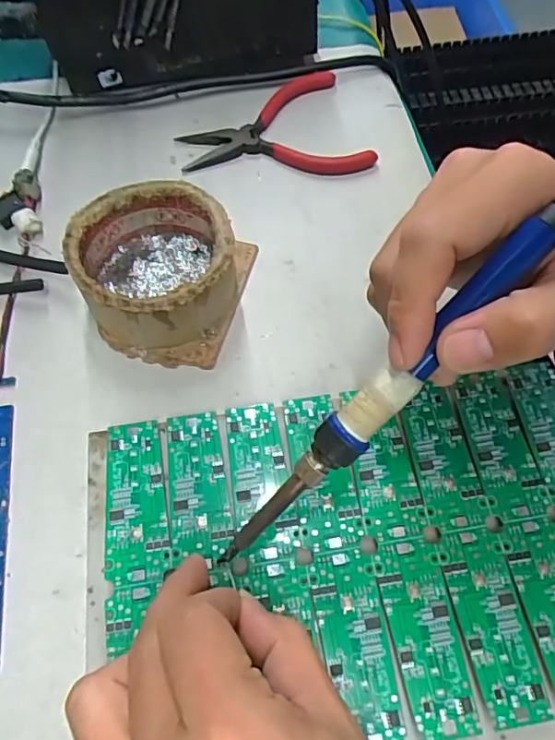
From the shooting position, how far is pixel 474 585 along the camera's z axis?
0.750 ft

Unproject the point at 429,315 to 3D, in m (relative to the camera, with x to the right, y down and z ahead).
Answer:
(0.051, -0.019, 0.179)

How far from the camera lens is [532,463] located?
253 mm

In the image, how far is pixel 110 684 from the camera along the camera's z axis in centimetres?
17.3

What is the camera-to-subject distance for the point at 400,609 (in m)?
0.225

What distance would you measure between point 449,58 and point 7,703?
2.710 feet

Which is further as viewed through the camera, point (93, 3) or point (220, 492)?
point (93, 3)

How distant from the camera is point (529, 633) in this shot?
0.220 m

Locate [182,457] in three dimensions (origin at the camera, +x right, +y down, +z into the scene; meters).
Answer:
(-0.046, 0.042, 0.255)

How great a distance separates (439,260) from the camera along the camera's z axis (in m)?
0.173

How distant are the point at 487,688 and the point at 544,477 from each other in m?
0.095

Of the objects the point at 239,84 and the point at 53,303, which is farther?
the point at 239,84

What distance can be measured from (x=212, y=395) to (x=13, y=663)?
14.6cm

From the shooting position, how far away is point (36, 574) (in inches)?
9.41

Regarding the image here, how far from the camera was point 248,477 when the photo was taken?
0.250m

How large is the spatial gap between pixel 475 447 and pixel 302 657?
12.8 cm

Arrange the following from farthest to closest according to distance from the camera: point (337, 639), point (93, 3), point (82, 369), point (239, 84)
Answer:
point (239, 84)
point (93, 3)
point (82, 369)
point (337, 639)

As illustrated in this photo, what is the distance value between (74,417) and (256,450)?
9.7 cm

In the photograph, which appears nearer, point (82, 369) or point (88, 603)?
point (88, 603)

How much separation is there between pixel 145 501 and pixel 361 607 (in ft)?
0.351

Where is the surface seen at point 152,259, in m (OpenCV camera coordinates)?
(-0.072, -0.064, 0.307)

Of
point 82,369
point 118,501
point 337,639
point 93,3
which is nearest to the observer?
point 337,639

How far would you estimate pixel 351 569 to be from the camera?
0.762 feet
